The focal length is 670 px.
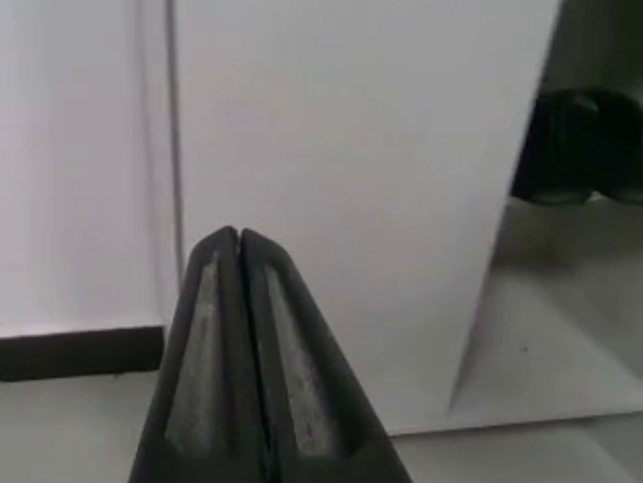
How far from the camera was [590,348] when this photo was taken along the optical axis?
2.318 ft

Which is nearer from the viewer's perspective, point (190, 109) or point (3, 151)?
point (190, 109)

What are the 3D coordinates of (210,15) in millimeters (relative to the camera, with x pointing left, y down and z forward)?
(60, -121, 362)

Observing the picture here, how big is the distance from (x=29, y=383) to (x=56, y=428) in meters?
0.07

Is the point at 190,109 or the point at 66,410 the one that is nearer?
the point at 190,109

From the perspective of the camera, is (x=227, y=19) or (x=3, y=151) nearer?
(x=227, y=19)

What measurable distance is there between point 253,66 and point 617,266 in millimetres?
489

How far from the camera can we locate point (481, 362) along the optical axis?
2.220 feet

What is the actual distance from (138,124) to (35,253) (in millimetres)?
179

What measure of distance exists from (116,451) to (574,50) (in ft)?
2.01

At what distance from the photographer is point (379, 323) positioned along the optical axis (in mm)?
524

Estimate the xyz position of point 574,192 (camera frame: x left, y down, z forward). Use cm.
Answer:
(-18.3, -3.5, 55.0)

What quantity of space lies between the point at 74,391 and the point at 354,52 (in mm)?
497

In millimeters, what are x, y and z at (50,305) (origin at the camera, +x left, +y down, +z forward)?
(296, 69, 694)

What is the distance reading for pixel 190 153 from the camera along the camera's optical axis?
0.40 meters

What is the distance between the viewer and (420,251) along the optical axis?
1.624ft

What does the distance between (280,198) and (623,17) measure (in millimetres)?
449

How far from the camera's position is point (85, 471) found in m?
0.63

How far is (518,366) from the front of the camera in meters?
0.68

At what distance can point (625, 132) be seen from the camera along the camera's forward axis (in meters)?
0.61

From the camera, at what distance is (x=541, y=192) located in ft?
1.80
